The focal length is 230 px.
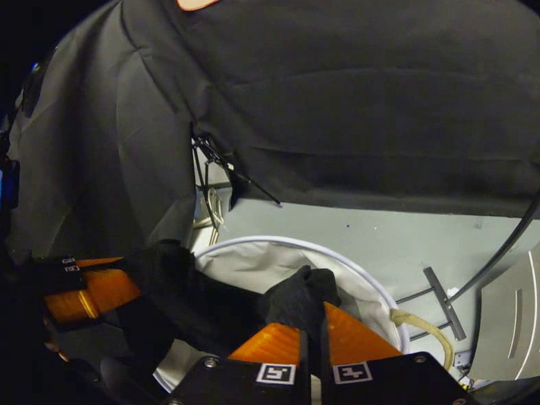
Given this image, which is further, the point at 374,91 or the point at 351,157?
the point at 351,157

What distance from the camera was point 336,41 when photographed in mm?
427

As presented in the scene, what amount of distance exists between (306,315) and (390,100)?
0.647 metres

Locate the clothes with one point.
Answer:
(204,297)

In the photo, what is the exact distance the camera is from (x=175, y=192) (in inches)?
32.43

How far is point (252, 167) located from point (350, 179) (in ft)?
1.365

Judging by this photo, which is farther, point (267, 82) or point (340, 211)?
point (340, 211)

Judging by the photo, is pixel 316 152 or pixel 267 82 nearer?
pixel 267 82

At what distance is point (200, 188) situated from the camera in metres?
0.959

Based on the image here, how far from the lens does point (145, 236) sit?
72.2 cm

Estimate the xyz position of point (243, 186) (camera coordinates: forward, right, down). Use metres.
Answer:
(0.993, -0.120, -0.081)

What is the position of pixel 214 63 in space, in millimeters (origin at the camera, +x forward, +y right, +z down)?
(619, -229, -557)

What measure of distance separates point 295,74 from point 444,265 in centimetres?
87.6

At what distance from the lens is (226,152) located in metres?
0.903

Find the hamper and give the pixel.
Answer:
[281, 245]

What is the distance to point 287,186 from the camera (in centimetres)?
92.7

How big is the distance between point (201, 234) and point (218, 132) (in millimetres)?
502

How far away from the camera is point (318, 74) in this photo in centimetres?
53.2

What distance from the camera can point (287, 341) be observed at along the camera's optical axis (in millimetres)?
95
